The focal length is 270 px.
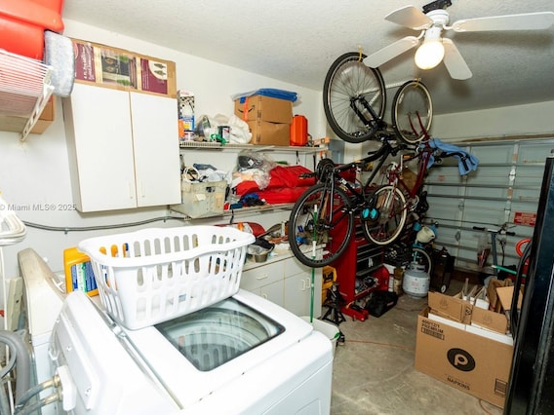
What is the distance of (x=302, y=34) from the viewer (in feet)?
6.22

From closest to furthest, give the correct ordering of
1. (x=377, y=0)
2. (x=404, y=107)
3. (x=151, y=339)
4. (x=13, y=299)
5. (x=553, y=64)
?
(x=151, y=339) → (x=13, y=299) → (x=377, y=0) → (x=553, y=64) → (x=404, y=107)

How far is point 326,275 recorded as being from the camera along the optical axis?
3.14 meters

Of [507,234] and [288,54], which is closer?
[288,54]

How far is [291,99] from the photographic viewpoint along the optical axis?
2.69 meters

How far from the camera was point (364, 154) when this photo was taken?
3.94m

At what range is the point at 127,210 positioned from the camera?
1.98 metres

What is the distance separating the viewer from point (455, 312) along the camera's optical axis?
2.15m

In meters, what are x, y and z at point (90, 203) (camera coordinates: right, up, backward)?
(-1.18, 0.03, -1.62)

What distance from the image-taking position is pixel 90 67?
1.54m

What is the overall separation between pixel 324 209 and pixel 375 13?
5.08 feet

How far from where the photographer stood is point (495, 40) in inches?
79.0

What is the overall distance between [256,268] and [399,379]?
142 centimetres

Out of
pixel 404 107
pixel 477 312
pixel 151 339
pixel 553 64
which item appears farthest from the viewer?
pixel 404 107

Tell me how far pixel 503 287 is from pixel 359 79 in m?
2.22

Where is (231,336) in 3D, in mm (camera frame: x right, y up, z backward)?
(-157, -442, -909)

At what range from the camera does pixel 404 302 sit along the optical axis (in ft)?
11.4

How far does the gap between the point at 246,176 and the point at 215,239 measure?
44.0 inches

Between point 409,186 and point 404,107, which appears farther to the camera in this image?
point 409,186

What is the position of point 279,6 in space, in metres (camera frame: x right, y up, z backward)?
(0.01, 1.17, -1.56)

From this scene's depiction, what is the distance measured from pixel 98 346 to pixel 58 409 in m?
0.53

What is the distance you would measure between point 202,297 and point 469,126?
503 cm

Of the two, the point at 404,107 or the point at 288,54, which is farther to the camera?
the point at 404,107
